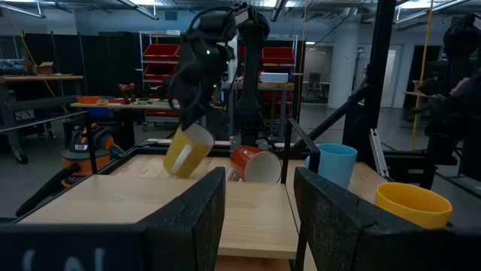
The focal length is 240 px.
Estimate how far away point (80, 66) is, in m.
3.686
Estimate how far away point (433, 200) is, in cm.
34.6
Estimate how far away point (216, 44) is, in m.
0.492
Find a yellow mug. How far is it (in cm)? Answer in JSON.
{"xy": [192, 141], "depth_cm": 55.3}
